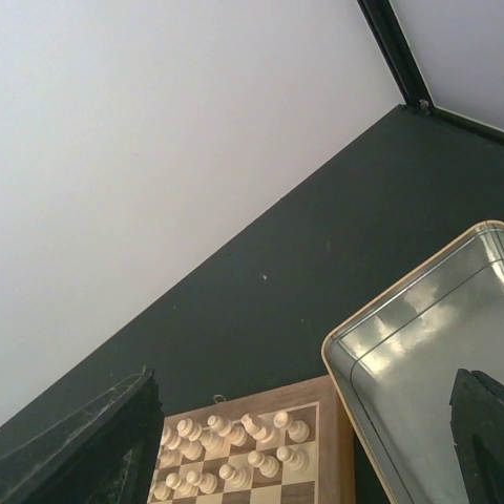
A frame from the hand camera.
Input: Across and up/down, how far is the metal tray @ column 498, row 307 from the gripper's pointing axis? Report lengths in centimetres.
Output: right 16 / down 12
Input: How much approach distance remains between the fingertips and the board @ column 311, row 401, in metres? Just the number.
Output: 0.19
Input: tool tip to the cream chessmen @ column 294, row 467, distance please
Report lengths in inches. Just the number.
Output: 10
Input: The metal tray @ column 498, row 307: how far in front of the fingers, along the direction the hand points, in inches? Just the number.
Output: 9
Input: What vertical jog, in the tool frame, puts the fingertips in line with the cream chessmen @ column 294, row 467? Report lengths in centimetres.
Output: down 22
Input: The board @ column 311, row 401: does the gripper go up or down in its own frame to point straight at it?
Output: down
